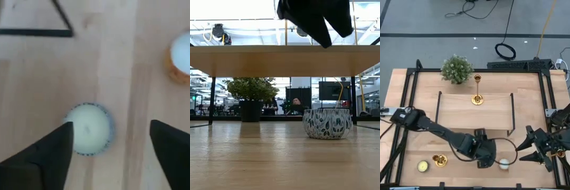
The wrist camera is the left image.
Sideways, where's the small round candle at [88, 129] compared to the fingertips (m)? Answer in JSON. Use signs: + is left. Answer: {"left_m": 0.018}
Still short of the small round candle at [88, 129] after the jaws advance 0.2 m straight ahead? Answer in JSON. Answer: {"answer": false}
